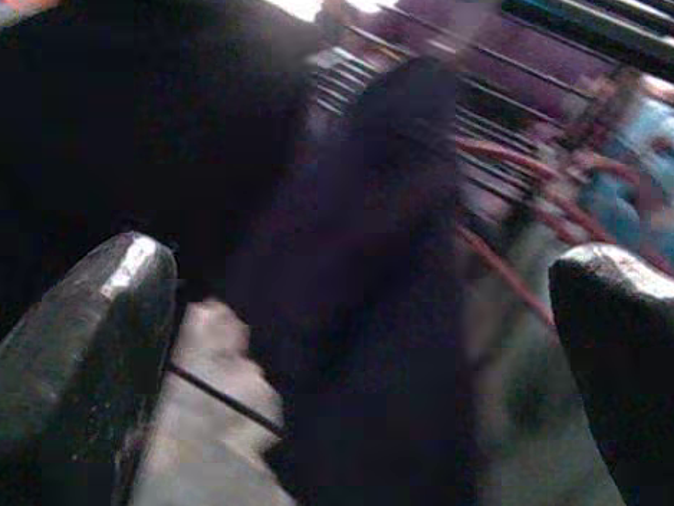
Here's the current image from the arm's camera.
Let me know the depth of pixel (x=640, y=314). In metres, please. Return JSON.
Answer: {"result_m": 0.077}
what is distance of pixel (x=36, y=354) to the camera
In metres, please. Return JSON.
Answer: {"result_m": 0.063}
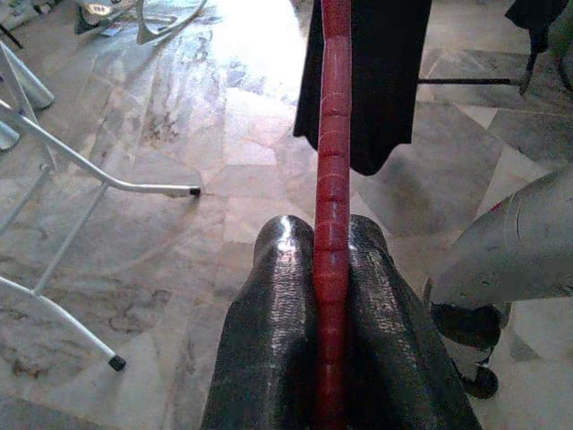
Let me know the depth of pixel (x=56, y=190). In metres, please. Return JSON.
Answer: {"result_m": 1.132}
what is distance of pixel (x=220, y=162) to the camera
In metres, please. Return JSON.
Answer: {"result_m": 1.117}
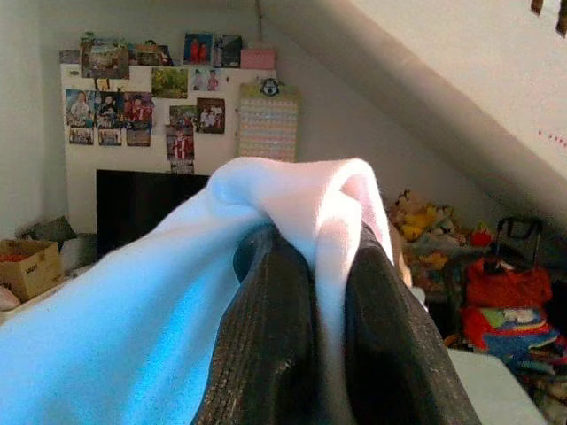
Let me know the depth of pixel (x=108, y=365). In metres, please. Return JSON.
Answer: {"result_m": 0.082}
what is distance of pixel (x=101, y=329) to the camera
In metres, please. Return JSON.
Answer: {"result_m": 0.083}
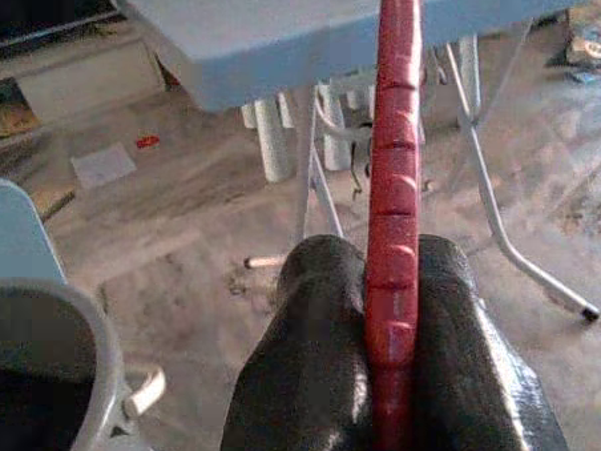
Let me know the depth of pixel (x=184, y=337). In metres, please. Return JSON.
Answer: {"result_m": 1.193}
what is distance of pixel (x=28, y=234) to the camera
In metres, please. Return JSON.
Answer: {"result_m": 0.565}
